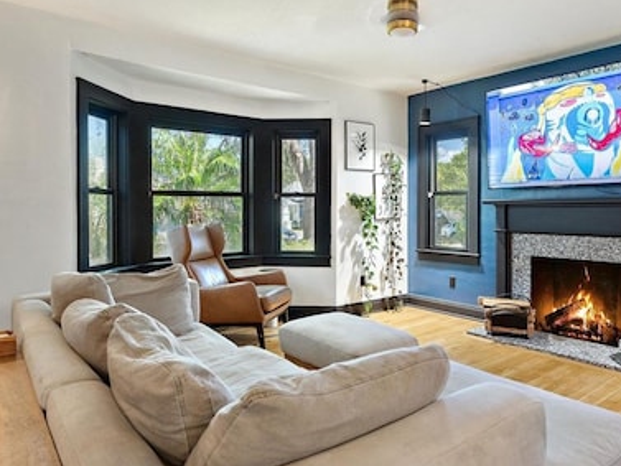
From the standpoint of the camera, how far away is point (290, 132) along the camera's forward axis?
485 cm

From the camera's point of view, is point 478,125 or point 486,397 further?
point 478,125

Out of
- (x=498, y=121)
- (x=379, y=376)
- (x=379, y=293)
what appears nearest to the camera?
(x=379, y=376)

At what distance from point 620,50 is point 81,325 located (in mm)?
4081

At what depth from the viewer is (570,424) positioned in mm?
1512

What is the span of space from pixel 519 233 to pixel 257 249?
2622 mm

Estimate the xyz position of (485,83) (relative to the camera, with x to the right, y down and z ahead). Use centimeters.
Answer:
(177, -151, 436)

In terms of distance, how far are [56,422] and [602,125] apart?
3904mm

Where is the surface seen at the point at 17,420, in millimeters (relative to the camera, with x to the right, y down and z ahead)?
(-781, 504, 1342)

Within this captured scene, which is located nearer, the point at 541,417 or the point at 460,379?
the point at 541,417

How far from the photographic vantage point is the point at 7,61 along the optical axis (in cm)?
305

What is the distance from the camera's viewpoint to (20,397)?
1510mm

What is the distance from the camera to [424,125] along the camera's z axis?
482cm

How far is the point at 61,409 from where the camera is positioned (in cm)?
122

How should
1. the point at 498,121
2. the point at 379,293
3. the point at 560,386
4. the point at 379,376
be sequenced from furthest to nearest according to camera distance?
the point at 379,293
the point at 498,121
the point at 560,386
the point at 379,376

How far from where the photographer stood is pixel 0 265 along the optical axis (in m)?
3.09

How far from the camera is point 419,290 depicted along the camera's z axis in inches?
205

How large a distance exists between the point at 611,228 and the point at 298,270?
2913 mm

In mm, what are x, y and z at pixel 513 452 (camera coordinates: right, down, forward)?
(500, 534, 1087)

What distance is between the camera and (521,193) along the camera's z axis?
162 inches

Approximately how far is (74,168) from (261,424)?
3.03m

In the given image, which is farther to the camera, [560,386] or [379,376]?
[560,386]

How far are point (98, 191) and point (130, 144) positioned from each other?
52cm
